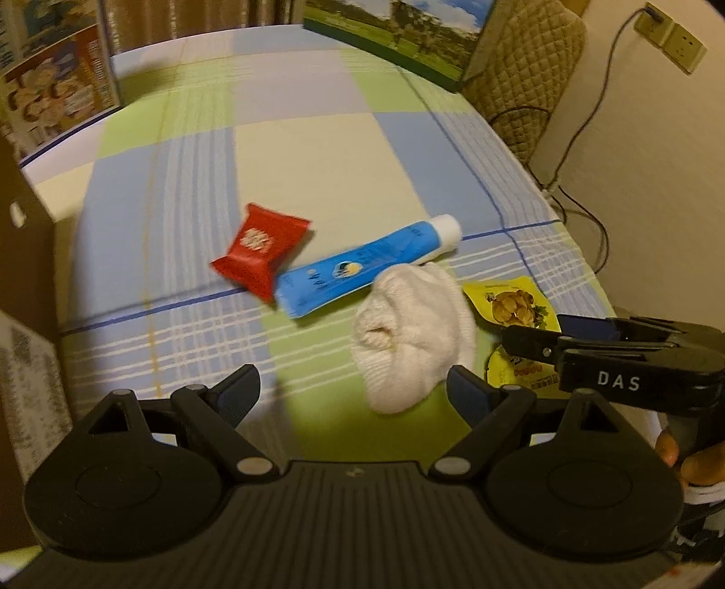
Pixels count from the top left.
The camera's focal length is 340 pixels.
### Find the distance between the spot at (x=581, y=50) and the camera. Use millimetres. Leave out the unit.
514

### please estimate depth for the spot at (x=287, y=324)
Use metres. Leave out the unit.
0.210

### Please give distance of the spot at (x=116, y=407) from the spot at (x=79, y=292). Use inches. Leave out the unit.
6.9

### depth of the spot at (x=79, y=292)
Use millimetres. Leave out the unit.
186

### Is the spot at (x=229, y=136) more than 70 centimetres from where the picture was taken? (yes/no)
no

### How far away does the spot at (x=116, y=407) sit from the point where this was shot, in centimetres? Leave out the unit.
7.4

